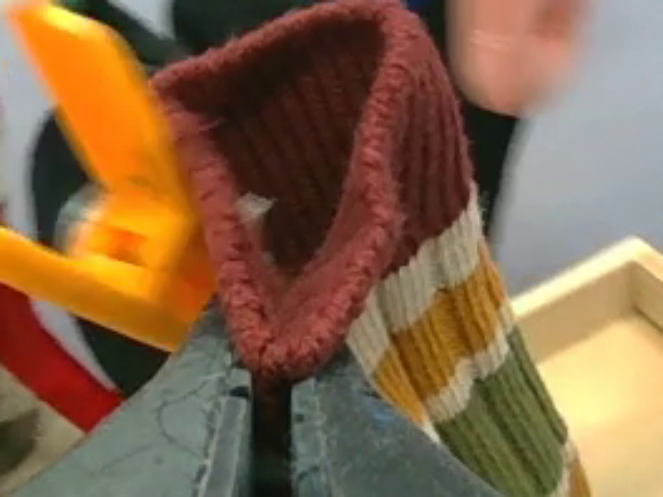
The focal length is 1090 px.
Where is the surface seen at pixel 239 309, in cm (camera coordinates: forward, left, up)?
(12.3, 1.0, -0.7)

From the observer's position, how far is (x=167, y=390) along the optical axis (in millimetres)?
107

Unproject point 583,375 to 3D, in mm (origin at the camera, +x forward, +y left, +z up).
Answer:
(697, -159, -79)

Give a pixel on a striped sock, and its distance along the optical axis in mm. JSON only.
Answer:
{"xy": [380, 222], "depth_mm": 133}

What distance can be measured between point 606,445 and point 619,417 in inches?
0.88

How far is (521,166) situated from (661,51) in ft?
0.371

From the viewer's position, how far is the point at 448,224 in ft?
0.479

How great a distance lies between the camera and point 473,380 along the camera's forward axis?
16.7cm

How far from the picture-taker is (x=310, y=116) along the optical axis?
0.145 meters

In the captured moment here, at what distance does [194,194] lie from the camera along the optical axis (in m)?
0.137

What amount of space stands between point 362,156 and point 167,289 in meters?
0.039

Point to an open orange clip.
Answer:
[164,237]

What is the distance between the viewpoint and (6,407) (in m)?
0.424

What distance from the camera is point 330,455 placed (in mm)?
90

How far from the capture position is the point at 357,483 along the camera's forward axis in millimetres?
84

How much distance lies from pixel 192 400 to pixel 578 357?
0.630m
